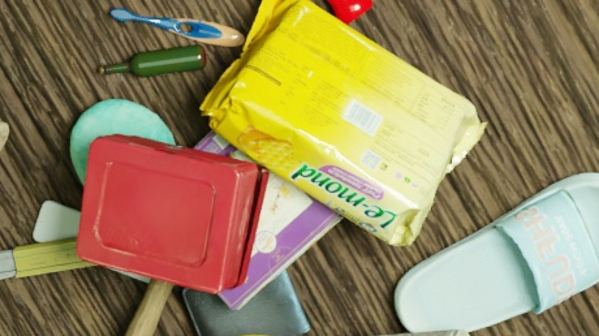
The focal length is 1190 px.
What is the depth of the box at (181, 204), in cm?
112.2
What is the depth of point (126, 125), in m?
1.179
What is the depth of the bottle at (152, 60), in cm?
117.7
